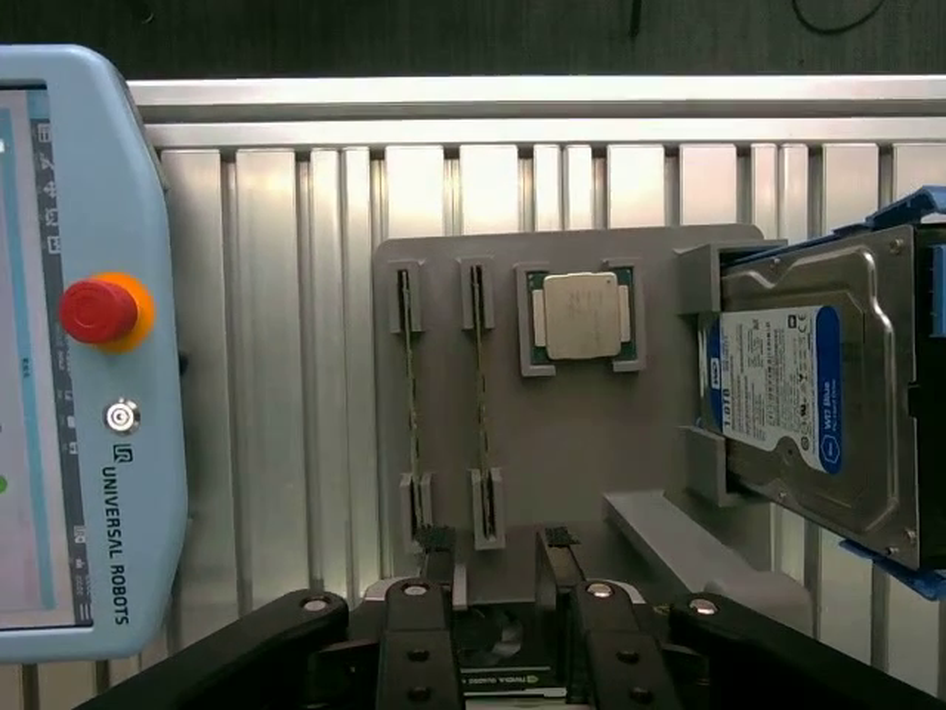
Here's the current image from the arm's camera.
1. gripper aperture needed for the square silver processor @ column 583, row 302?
3.8 cm
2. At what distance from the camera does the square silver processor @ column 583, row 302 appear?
29.5 cm
